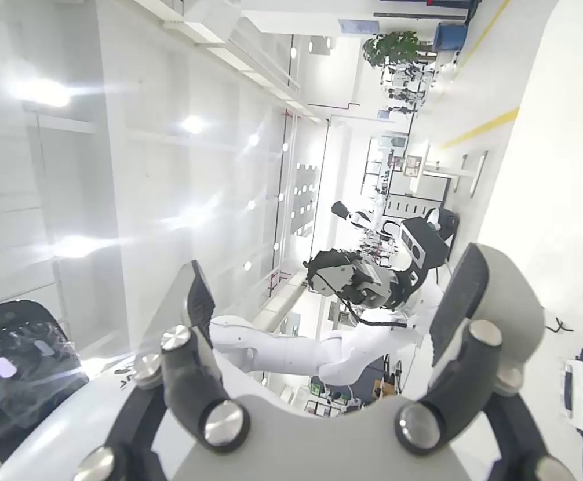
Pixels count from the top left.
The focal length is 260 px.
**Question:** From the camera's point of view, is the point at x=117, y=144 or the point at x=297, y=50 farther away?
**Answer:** The more distant is the point at x=297, y=50.

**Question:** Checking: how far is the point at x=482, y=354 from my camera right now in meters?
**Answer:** 0.06 metres from the camera.

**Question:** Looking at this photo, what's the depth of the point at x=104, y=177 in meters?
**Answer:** It's 4.57 metres away.

